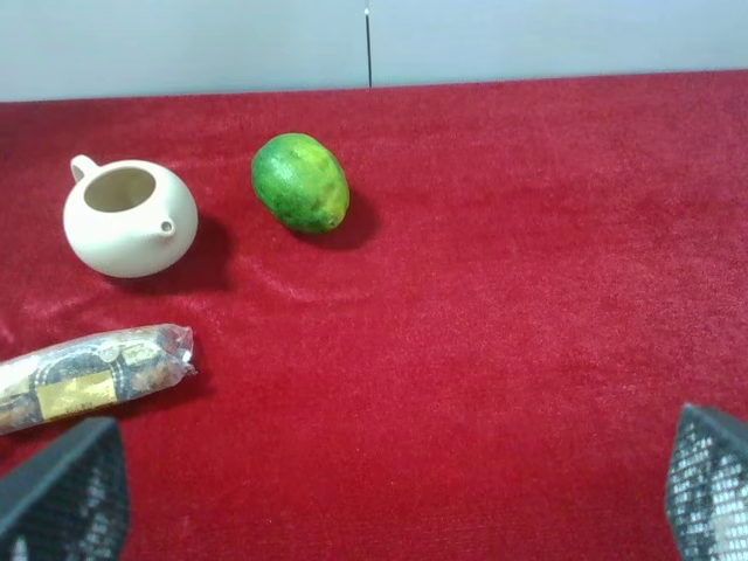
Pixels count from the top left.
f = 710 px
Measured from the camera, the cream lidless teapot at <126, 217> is 47 cm away.
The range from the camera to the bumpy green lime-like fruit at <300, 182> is 50 cm.
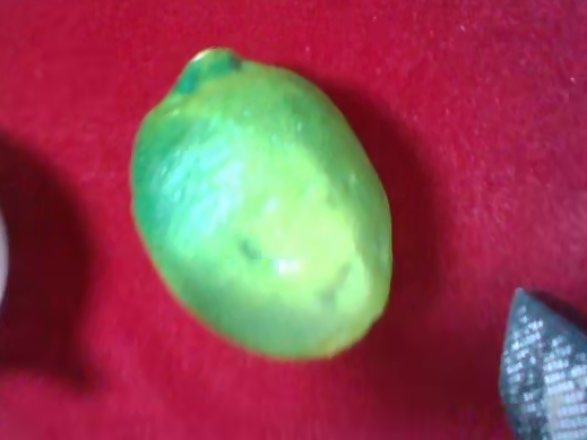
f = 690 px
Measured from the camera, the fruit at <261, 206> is 15 cm away.
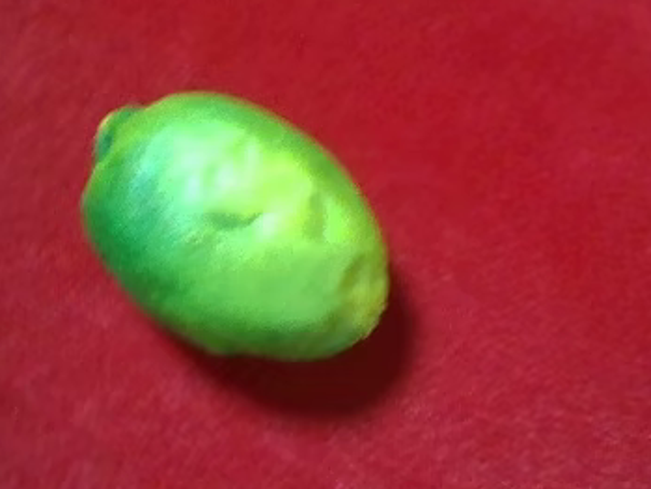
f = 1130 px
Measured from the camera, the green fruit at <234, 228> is 28 cm away.
